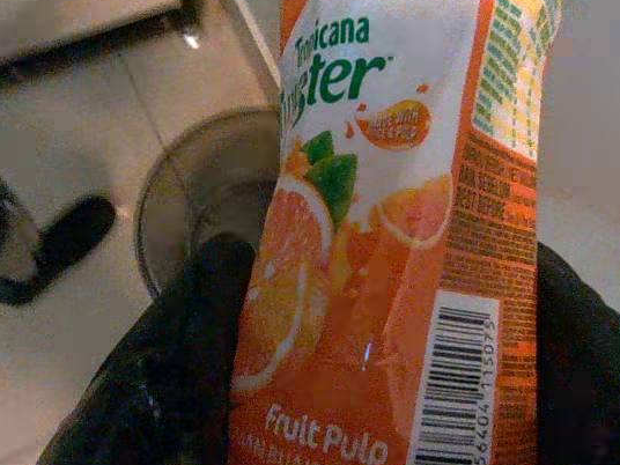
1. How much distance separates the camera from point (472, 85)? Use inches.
approx. 2.7 inches
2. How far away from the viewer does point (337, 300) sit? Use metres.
approx. 0.065 metres
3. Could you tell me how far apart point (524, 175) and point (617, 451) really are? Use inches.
approx. 1.6 inches
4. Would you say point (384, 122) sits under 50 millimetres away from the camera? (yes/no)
no
